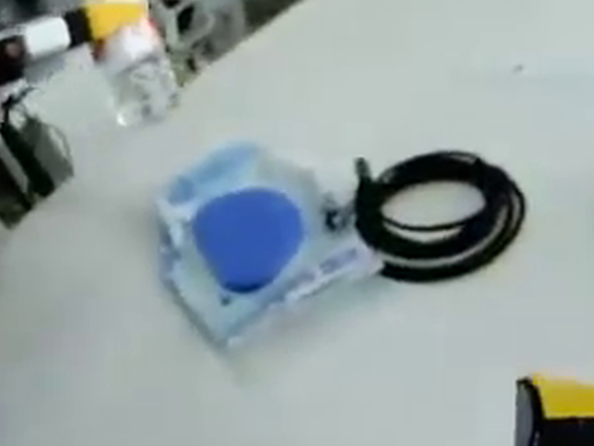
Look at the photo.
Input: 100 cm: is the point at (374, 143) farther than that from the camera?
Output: no
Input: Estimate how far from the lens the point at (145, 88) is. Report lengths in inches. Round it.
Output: 13 in.
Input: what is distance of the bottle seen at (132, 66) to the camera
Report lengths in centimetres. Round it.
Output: Close to 33 cm.
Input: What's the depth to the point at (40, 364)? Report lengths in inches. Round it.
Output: I'd say 12 in.
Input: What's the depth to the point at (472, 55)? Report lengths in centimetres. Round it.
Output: 45 cm from the camera.
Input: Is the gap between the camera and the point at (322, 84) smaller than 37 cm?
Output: no
